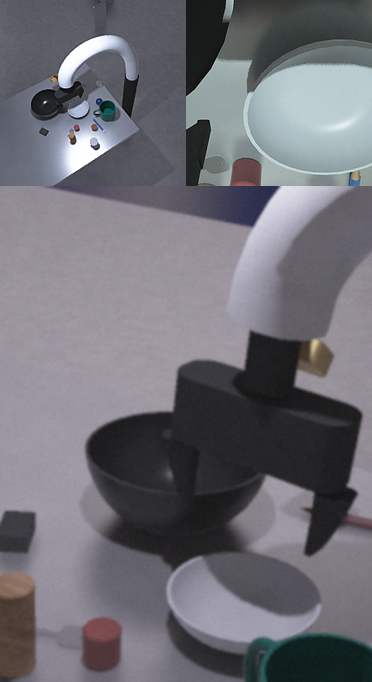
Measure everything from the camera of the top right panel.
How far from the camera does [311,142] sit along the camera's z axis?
0.242m

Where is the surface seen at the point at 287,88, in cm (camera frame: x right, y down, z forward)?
(0.6, -0.4, 21.7)

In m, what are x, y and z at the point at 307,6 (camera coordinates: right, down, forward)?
(0.019, -0.058, 0.181)

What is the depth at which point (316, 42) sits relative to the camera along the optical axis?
0.165m

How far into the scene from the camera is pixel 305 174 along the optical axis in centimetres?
29.0

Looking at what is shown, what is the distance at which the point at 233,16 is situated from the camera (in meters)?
0.183

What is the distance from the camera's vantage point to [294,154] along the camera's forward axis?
0.775ft

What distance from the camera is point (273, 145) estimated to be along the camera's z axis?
0.228 metres

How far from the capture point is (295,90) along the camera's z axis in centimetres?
21.8

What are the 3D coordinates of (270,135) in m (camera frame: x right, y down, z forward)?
(-0.007, 0.035, 0.227)

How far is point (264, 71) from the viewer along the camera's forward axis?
0.172 m

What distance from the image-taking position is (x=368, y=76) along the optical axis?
0.209 meters
